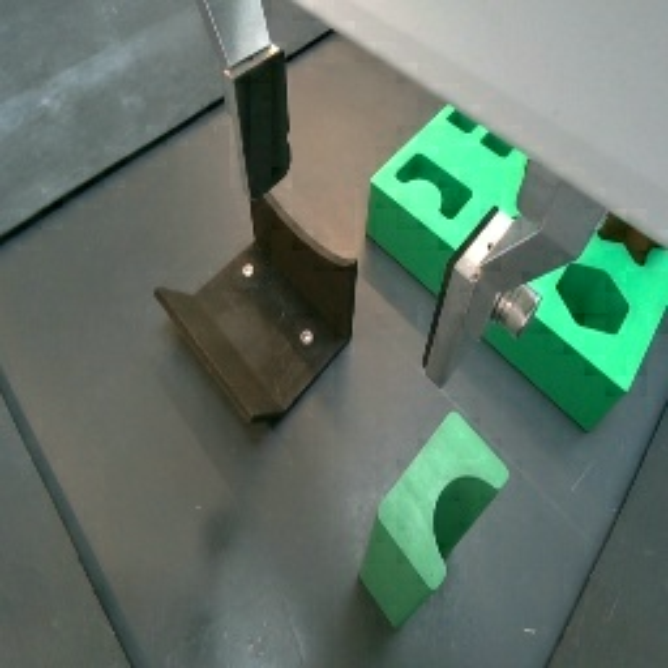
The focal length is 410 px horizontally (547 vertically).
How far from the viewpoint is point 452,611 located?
25.7 cm

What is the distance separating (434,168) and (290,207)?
0.142 meters

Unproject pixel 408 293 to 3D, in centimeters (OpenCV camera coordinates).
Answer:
(7.4, -2.7, 36.7)

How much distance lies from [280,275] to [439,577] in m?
0.241

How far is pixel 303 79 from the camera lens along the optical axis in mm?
514

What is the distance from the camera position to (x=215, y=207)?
1.350 feet

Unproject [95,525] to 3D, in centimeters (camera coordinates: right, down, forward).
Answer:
(-15.8, 9.9, 27.6)

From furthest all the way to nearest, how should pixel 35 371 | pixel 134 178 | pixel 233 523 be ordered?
pixel 134 178, pixel 35 371, pixel 233 523

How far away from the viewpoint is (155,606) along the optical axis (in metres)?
0.256

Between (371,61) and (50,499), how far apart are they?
0.505 metres

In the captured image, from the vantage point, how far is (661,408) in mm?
321

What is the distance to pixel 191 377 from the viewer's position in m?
0.327

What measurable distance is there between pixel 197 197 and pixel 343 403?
23.0 centimetres

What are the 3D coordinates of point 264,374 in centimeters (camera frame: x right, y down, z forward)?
(-4.8, 2.4, 32.1)

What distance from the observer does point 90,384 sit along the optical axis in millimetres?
323

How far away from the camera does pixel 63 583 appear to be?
0.796 feet

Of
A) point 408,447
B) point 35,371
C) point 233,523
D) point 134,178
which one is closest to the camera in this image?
point 233,523

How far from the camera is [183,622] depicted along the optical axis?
0.252 meters

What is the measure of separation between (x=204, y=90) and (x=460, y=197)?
1.018ft

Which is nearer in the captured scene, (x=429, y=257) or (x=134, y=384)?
(x=134, y=384)

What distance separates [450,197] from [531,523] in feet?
0.712

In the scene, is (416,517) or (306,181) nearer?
(416,517)

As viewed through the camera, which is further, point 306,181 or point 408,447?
point 306,181
